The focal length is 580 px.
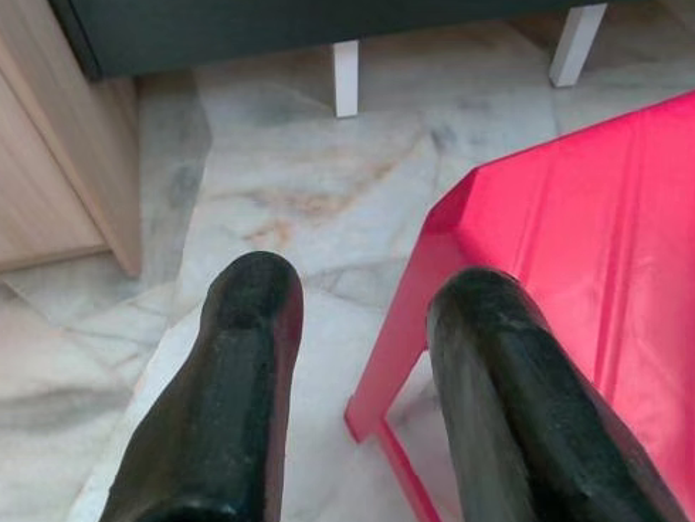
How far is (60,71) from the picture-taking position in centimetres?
63.3

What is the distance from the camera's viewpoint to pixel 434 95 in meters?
1.037

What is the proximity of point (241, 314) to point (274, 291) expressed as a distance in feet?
0.037

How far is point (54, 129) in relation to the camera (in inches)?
23.15

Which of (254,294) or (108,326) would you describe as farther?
(108,326)

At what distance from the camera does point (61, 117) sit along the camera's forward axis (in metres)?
0.612

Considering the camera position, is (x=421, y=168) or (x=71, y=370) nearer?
(x=71, y=370)

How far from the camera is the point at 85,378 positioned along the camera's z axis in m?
0.733

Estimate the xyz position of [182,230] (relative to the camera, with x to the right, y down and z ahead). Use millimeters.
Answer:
(-253, -46, 866)

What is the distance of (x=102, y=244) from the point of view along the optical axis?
0.747 meters

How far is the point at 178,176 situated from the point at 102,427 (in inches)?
16.40

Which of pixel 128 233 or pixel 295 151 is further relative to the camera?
pixel 295 151

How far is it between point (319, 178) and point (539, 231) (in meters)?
0.642

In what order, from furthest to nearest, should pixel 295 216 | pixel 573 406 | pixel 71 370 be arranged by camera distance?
pixel 295 216 → pixel 71 370 → pixel 573 406

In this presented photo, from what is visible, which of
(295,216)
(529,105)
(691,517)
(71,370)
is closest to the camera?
(691,517)

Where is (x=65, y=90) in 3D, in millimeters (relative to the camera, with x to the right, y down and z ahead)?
(-320, -194, 637)

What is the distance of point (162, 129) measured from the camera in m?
0.987

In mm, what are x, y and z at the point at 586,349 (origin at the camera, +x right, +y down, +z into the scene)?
(112, 42, 271)

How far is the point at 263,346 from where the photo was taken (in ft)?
0.251

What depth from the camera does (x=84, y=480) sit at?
0.662 metres

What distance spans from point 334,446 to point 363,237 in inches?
12.39

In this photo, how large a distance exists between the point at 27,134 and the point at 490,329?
2.042 feet

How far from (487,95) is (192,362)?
1045mm
